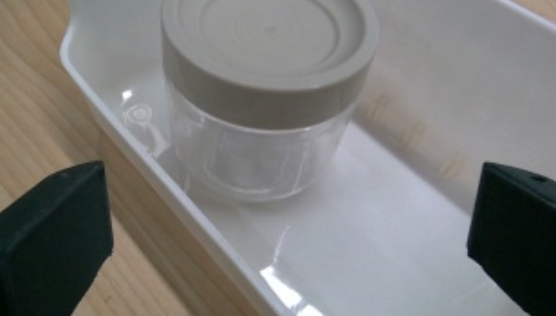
Range to the spot at <479, 297> (inches)?
=> 7 inches.
does the camera sit more than 10 inches from the spot at <549, 38>
Write 1 for yes and 0 for no.
=> 0
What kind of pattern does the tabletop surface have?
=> Light wood grain
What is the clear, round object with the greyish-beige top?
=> It is a clear jar with a lid.
In this image, which is closer: the jar at <268, 74> or the spot at <513, 163>?
=> The jar at <268, 74>.
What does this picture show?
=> A clear jar with a greyish-beige lid sits in a glossy white tray on a wooden surface, with two dark gripper fingers at the sides.
closer one? the spot at <64, 275> / the spot at <18, 58>
=> The spot at <64, 275>.
